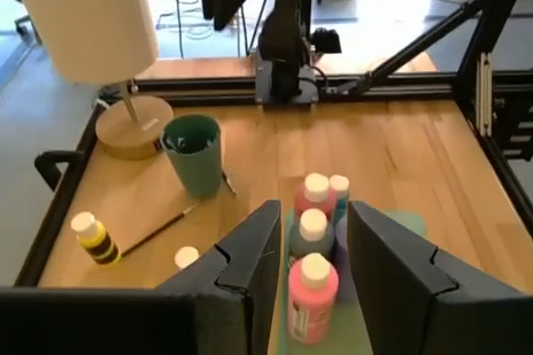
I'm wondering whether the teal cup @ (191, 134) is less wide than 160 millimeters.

Yes

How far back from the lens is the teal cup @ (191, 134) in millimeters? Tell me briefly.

It's roughly 564 millimeters from the lens.

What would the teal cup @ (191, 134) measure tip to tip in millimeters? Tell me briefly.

I'd guess 128 millimeters.

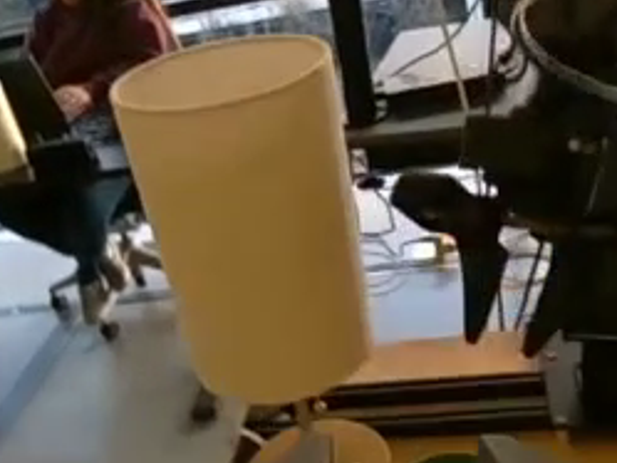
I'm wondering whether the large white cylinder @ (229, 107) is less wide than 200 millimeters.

Yes

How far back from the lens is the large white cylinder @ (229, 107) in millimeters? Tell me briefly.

It's roughly 495 millimeters from the lens.

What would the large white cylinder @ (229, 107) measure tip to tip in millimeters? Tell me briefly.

I'd guess 278 millimeters.

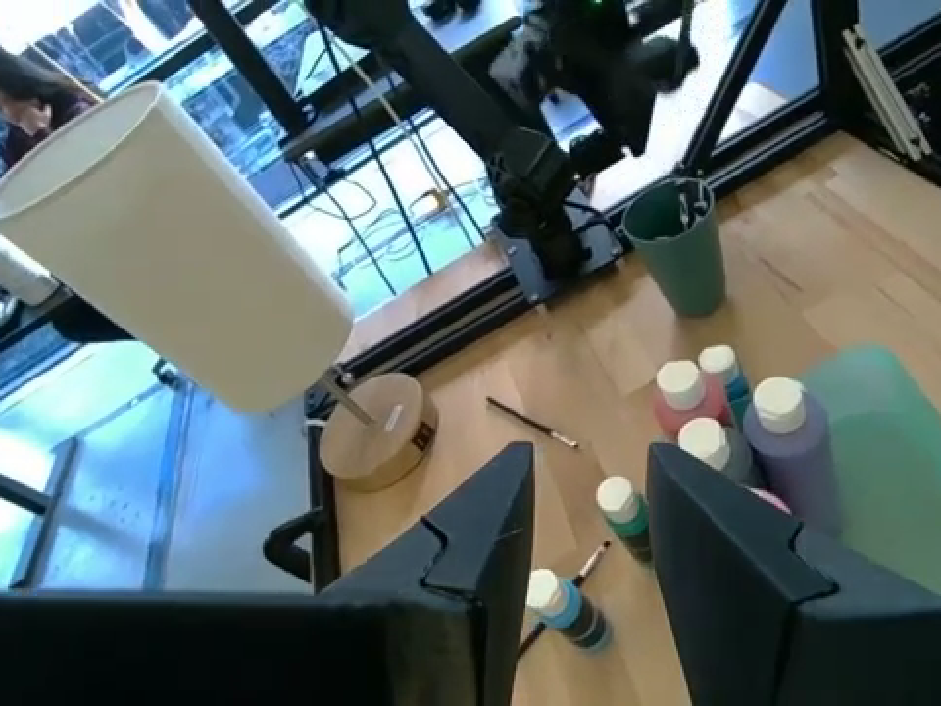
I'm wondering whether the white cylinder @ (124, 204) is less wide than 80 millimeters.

No

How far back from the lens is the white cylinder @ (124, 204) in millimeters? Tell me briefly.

It's roughly 427 millimeters from the lens.

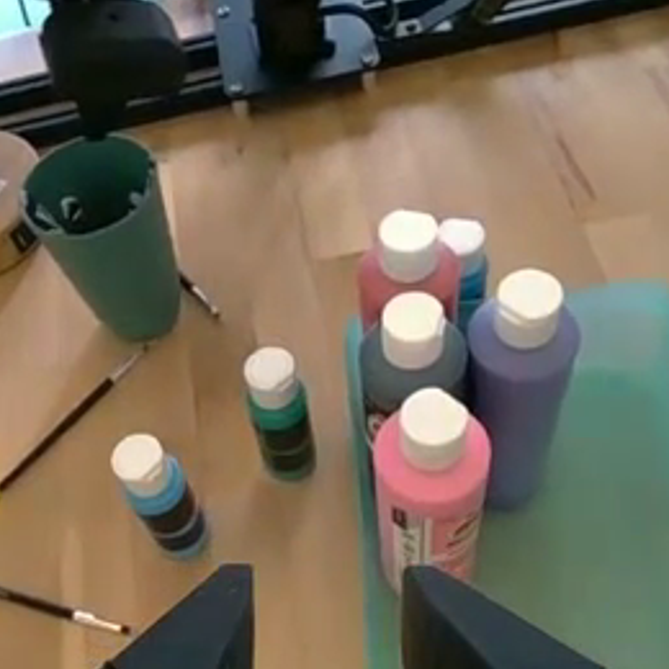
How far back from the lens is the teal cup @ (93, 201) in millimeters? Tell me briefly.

It's roughly 530 millimeters from the lens.

